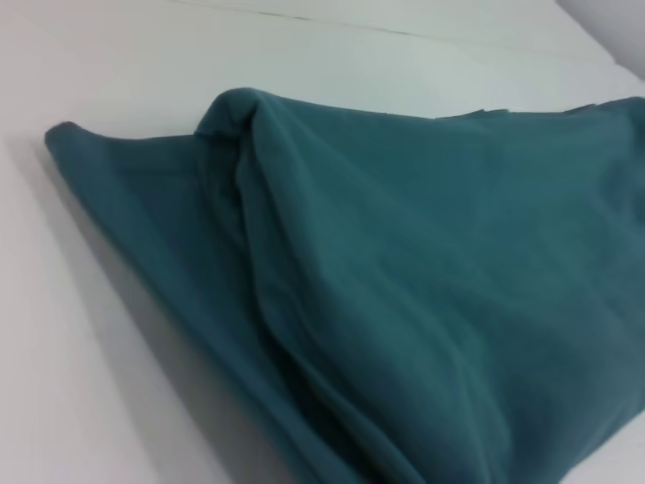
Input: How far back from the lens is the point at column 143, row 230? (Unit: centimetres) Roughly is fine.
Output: 26 cm, roughly.
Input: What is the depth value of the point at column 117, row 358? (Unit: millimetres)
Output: It's about 216 mm away.
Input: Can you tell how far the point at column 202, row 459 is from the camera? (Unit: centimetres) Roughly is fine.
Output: Looks like 21 cm.
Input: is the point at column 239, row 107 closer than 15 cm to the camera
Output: Nope
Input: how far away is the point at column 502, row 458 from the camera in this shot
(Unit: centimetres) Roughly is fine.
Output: Its depth is about 26 cm.
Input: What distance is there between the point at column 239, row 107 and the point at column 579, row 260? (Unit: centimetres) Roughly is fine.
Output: Approximately 25 cm.
